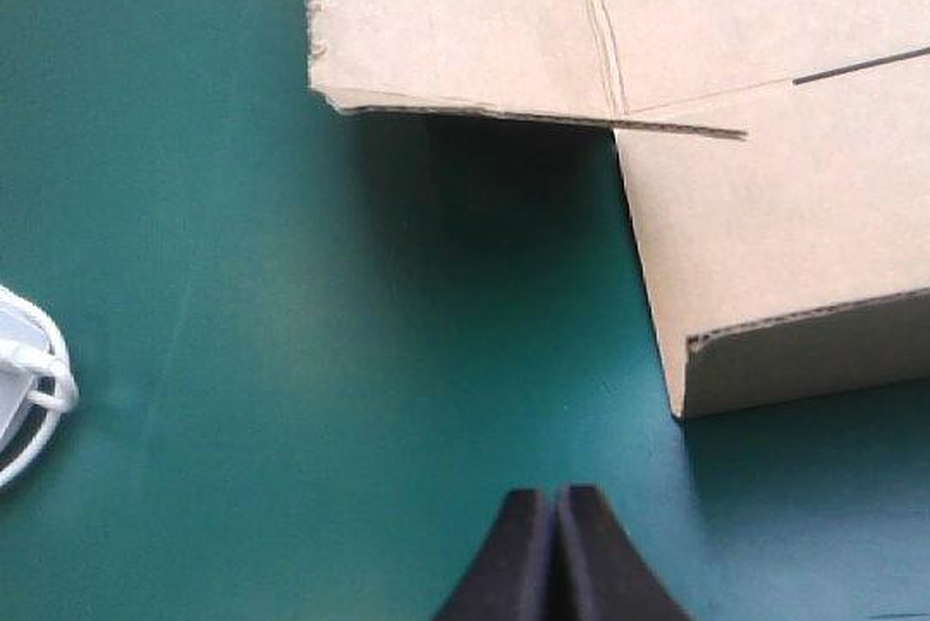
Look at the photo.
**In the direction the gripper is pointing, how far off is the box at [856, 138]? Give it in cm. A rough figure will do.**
approx. 16 centimetres

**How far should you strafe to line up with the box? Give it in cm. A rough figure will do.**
10 centimetres right

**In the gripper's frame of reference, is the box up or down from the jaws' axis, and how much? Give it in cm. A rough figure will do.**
3 centimetres up

